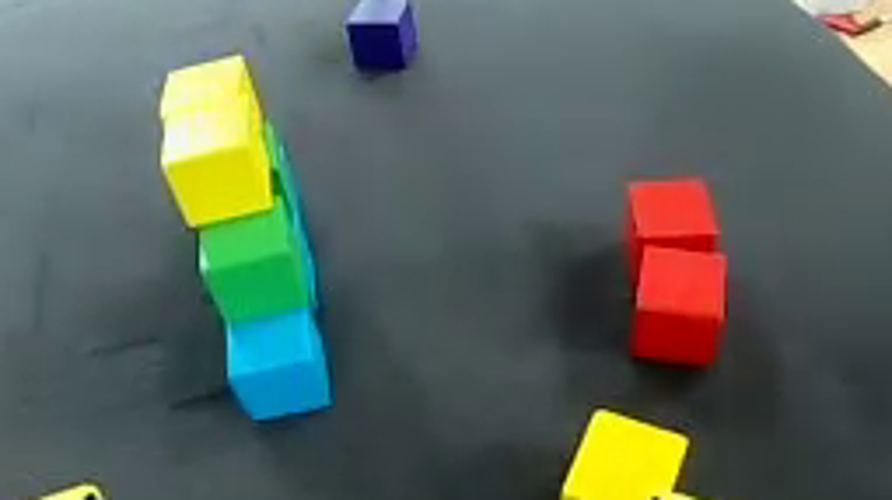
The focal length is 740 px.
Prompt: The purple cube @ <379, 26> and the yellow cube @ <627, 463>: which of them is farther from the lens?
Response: the purple cube

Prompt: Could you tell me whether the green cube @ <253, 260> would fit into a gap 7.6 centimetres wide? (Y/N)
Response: Y

